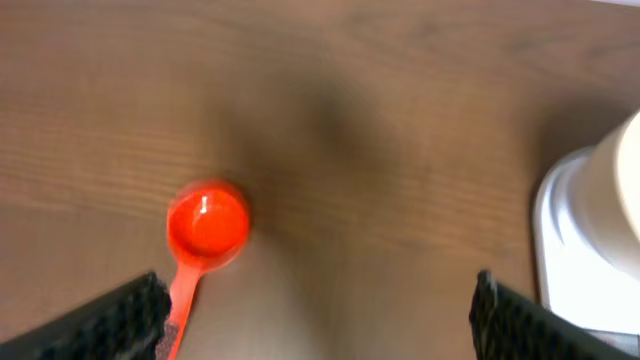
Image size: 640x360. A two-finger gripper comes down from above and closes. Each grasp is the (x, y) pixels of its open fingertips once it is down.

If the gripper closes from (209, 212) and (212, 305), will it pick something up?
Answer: No

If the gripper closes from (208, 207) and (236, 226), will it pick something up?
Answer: No

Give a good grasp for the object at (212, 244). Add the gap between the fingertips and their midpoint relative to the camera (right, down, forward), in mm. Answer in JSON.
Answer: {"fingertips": [[164, 257], [256, 257]], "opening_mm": 77, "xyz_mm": [-95, 65, 274]}

